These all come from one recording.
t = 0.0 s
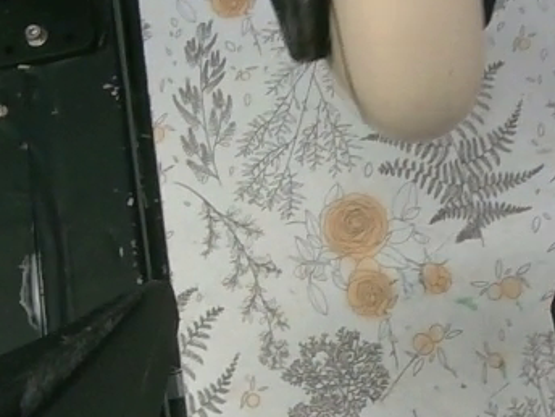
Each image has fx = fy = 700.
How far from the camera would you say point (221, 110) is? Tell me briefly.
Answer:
About 45.0 cm from the camera.
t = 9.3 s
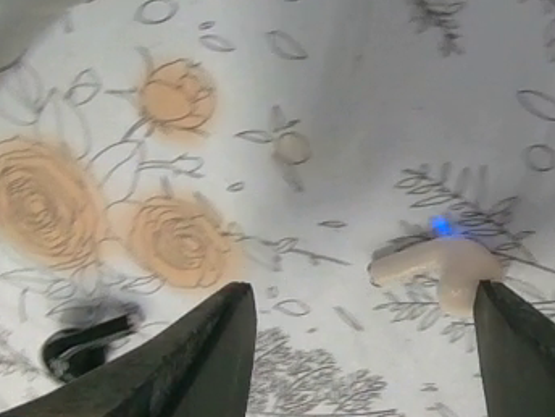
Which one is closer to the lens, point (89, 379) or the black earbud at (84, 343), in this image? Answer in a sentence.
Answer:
Point (89, 379) is nearer.
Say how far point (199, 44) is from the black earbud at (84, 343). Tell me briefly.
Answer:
Looks like 9.2 cm.
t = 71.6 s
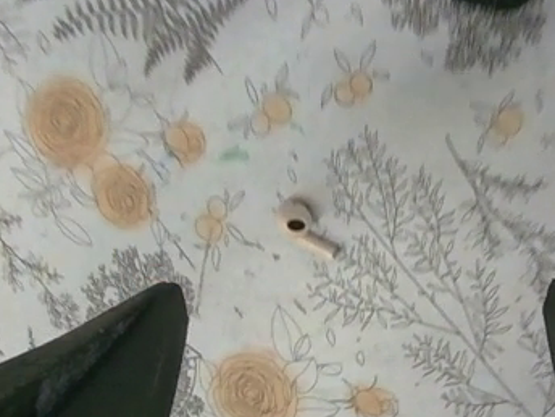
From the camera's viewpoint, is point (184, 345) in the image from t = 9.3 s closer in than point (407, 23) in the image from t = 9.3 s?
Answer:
Yes.
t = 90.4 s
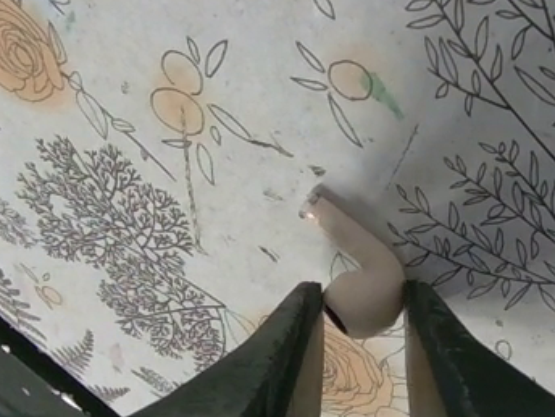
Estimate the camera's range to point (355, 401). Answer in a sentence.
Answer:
It's roughly 18.7 cm from the lens.
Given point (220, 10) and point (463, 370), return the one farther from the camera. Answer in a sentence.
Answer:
Point (220, 10), it's more distant.
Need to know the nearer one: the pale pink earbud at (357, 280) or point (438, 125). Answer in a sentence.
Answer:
It looks like point (438, 125) is nearer.
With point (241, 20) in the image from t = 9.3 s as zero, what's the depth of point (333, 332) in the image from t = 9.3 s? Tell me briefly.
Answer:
Approximately 2.8 cm.
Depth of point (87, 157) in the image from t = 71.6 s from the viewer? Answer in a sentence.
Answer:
I'd estimate 32.4 cm.
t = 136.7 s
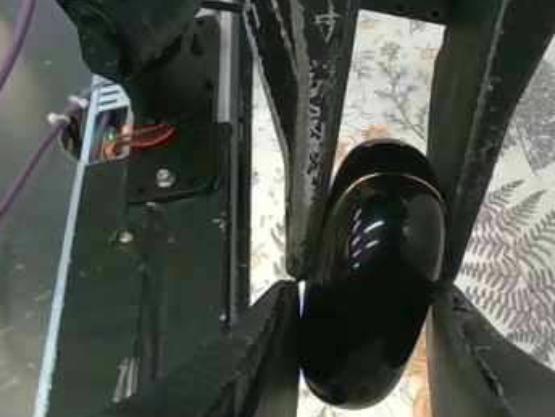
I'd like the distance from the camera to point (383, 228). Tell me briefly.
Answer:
About 12.5 cm from the camera.
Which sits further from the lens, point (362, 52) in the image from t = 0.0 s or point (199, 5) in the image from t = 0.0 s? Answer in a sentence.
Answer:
That would be point (199, 5) in the image from t = 0.0 s.
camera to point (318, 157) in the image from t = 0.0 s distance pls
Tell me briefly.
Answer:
Roughly 43.2 cm.
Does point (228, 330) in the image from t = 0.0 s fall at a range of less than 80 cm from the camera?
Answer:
Yes.
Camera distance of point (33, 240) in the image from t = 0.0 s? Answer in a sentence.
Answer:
It's 44.4 cm away.
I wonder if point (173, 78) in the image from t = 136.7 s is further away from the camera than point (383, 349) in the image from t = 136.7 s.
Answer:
Yes.
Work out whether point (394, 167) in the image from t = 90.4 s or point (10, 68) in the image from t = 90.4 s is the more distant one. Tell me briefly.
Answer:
Farther: point (10, 68) in the image from t = 90.4 s
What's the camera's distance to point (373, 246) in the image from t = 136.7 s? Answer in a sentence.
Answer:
It's about 12.4 cm away.
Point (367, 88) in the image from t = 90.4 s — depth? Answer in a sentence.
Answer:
I'd estimate 12.3 cm.
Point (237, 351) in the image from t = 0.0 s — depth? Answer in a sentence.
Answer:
I'd say 41.0 cm.
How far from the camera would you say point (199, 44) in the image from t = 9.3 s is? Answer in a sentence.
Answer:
The camera is 15.9 cm from point (199, 44) in the image from t = 9.3 s.
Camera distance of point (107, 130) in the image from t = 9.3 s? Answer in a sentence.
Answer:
The camera is 17.8 cm from point (107, 130) in the image from t = 9.3 s.
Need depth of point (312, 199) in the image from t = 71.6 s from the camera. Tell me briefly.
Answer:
Approximately 29.5 cm.
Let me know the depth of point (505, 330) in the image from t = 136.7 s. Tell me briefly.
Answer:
Around 41.8 cm.
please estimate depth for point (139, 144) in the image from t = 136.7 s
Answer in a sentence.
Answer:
It's 58.3 cm away.
